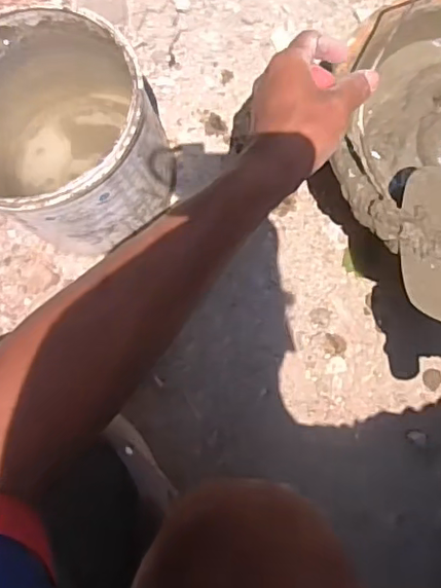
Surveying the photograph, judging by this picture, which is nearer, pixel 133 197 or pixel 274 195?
pixel 274 195

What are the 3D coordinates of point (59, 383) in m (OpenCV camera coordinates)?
(-0.076, 0.041, 0.289)

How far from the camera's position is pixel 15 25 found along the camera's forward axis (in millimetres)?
501

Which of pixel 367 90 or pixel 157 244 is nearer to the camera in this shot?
pixel 157 244

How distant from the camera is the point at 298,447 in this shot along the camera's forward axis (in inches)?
24.66

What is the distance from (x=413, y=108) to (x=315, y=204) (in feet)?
0.485

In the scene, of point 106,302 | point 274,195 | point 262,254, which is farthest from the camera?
point 262,254

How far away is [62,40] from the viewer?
0.588 m

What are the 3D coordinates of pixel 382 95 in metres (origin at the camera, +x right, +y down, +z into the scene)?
(0.151, -0.186, 0.537)

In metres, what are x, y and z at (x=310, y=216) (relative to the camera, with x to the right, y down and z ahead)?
(0.098, -0.085, 0.638)

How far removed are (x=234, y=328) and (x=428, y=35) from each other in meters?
0.338

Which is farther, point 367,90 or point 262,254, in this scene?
point 262,254

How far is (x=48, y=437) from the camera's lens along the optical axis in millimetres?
284

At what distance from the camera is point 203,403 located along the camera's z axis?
62.5 centimetres

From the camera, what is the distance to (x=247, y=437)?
24.69 inches

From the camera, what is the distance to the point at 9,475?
269 mm

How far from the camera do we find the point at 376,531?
24.39 inches

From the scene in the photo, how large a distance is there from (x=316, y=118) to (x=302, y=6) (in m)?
0.343

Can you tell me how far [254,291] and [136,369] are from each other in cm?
30.1

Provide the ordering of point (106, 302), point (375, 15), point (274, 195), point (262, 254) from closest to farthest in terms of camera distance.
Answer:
point (106, 302) → point (274, 195) → point (375, 15) → point (262, 254)

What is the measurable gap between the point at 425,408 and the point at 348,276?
155mm

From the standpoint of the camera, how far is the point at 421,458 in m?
0.628

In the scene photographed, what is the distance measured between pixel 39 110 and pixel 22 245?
0.145 meters
